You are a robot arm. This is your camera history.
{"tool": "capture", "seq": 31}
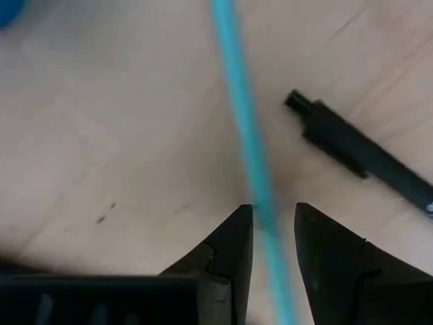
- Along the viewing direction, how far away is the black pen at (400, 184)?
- 10.3 cm
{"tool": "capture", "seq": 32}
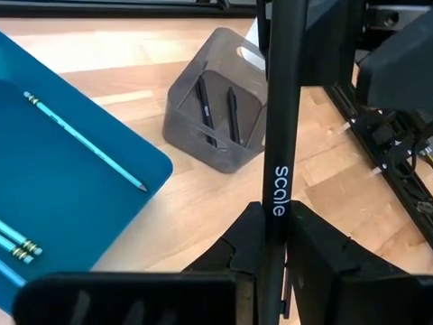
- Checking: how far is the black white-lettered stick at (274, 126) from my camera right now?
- 8.9 cm
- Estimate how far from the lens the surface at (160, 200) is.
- 37.5 cm
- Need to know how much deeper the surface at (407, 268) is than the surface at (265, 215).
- 37.7 cm
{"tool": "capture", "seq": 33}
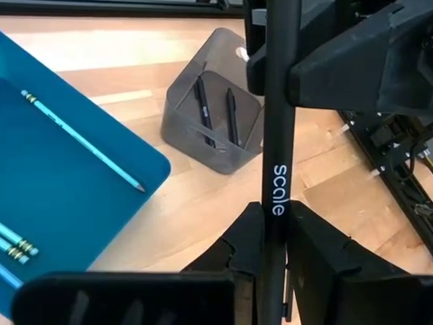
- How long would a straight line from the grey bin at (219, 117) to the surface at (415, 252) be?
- 43.0 cm
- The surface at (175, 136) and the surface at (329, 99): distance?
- 31.9 cm
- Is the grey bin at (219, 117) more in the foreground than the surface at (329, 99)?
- no
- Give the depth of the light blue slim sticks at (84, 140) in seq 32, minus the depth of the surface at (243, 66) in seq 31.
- 26.6 cm
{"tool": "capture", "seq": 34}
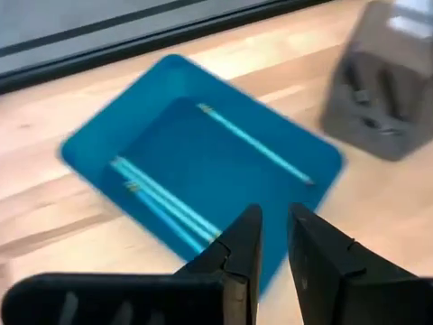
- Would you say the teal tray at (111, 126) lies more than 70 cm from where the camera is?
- no
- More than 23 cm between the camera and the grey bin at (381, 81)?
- yes
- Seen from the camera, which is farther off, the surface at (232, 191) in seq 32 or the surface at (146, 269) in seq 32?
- the surface at (232, 191) in seq 32
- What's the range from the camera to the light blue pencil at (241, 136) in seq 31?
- 10.7 cm
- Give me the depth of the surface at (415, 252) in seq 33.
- 50.2 cm
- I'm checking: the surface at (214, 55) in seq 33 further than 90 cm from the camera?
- no
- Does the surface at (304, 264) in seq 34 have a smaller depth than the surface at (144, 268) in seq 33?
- yes
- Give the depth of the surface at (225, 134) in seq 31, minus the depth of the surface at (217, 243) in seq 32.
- 3.6 cm
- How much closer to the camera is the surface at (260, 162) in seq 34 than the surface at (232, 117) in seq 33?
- 10.0 cm
